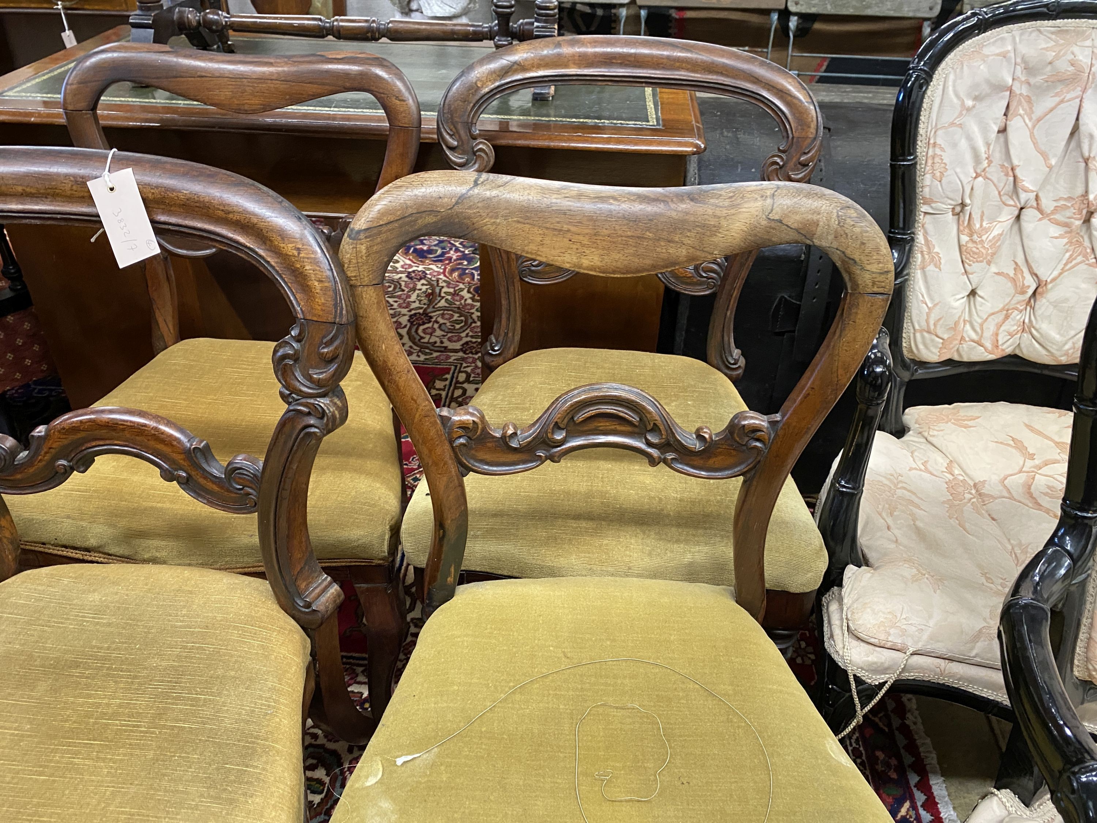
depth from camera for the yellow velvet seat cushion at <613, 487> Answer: 42.2 inches
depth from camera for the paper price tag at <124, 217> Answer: 31.2 inches
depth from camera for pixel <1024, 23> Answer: 44.4 inches
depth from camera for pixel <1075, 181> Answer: 47.2 inches
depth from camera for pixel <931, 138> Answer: 45.7 inches
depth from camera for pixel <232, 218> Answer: 30.8 inches
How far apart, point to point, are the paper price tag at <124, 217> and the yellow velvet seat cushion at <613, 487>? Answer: 21.2 inches
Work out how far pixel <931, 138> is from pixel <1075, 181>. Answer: 7.6 inches
